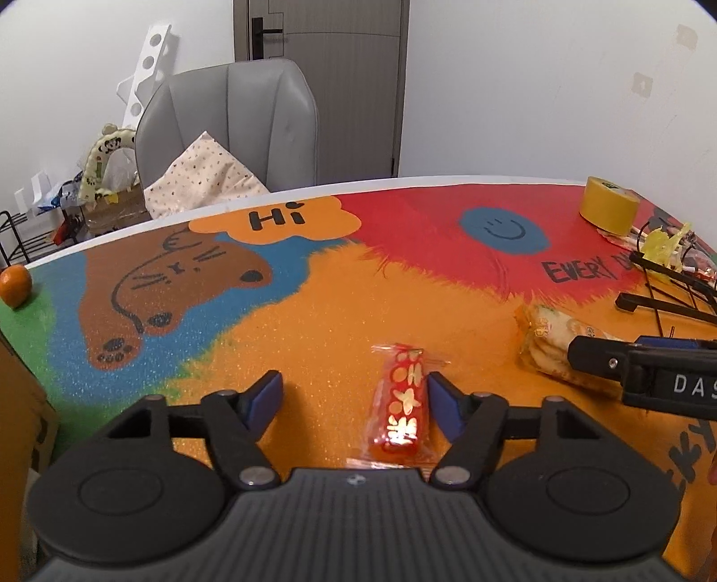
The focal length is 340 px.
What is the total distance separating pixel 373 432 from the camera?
13.4cm

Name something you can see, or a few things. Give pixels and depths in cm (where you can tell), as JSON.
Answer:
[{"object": "tangerine", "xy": [16, 284]}, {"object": "colourful tabletop", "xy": [313, 323], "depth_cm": 19.9}, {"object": "grey chair", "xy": [233, 125], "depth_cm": 72.4}, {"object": "red snack packet", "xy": [400, 403], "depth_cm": 13.7}, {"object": "cardboard box", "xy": [17, 403]}]

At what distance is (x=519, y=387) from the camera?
164mm

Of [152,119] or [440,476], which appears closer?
[440,476]

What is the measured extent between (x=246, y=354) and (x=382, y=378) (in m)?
0.078

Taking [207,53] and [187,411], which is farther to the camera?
[207,53]

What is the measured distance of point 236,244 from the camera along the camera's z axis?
0.264 meters

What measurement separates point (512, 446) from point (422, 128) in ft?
5.377

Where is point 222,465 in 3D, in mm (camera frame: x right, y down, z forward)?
(-29, 36, 63)

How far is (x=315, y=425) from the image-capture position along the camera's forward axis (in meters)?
0.149

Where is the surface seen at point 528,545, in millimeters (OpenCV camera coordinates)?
(28, 40, 38)

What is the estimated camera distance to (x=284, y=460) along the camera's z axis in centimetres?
13.5

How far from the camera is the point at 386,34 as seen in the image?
4.291 feet

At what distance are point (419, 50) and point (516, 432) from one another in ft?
5.724

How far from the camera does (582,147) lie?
666 millimetres

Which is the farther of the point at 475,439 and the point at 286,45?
the point at 286,45

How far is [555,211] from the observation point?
342 millimetres

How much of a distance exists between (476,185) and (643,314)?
0.823 ft
